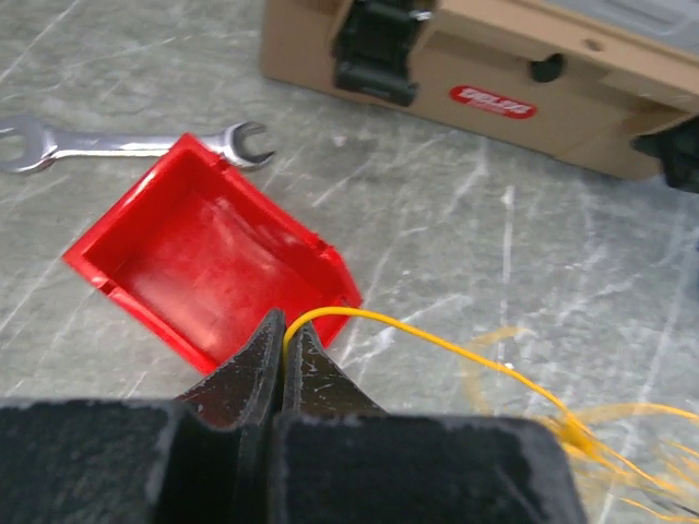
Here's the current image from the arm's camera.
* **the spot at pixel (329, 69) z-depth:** 392 millimetres.
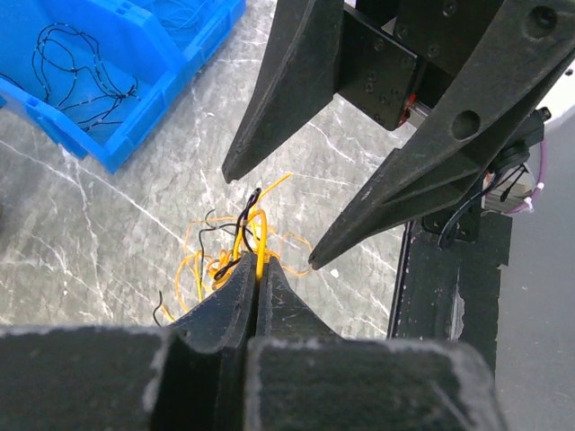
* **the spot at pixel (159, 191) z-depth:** 475 millimetres.
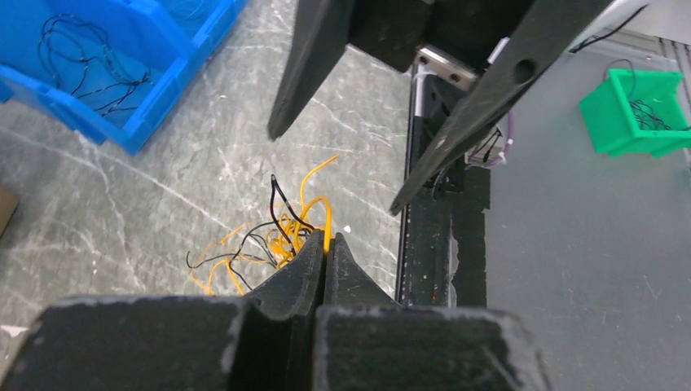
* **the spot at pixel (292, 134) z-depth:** 509 millimetres.
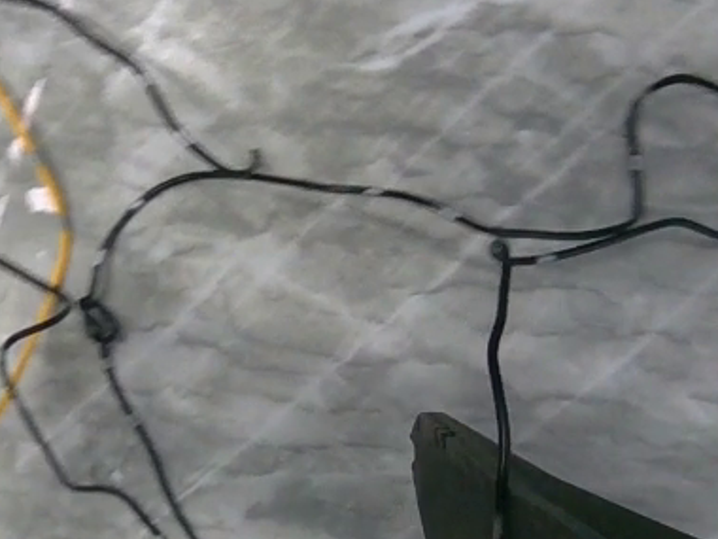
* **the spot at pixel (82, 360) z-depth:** 164 millimetres.
